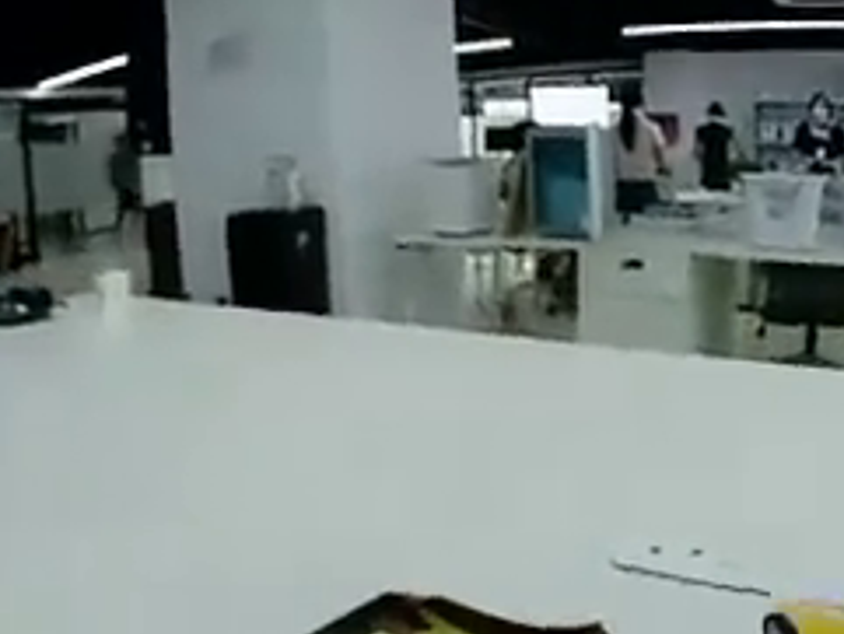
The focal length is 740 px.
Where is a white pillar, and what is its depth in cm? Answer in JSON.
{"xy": [316, 78], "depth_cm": 299.1}
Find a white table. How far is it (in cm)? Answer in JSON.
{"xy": [281, 446], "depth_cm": 81.4}
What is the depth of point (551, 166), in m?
2.520
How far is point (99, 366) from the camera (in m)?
1.201
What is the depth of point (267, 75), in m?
3.136
